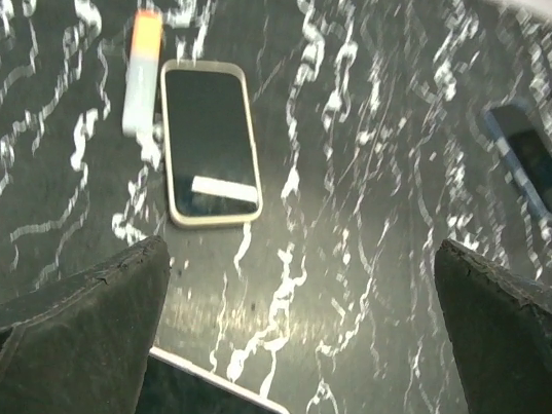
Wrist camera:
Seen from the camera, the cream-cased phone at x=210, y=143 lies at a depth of 383 mm.
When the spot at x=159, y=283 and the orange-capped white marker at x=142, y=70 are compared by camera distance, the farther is the orange-capped white marker at x=142, y=70.
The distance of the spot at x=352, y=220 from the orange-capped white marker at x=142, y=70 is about 227 mm.
